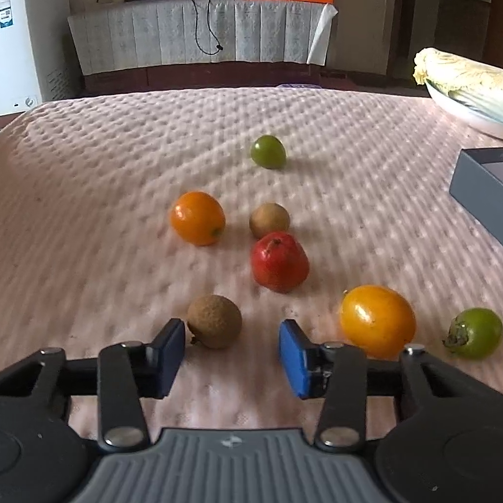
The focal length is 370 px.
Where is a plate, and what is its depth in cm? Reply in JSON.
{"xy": [493, 129], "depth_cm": 35.6}
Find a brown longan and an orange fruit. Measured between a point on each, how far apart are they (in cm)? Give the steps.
Brown longan: at (213, 320), depth: about 16.1 cm
Orange fruit: at (197, 218), depth: about 21.4 cm
Gap in the image plane: about 5.0 cm
Depth gap = 21.4 - 16.1 = 5.3 cm
Straight-line distance = sqrt(gap in the image plane^2 + depth gap^2) = sqrt(5.0^2 + 5.3^2) = 7.3 cm
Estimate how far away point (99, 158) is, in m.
0.31
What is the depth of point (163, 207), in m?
0.26
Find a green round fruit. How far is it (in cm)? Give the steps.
Position in the image: (268, 152)
Edges: (250, 152), (286, 152)
Apparent span = 286 - 250 = 36 px
Physical span: about 2.9 cm
Depth = focal length * physical span / apparent span = 370 * 2.9 / 36 = 29.8 cm
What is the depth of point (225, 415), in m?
0.14
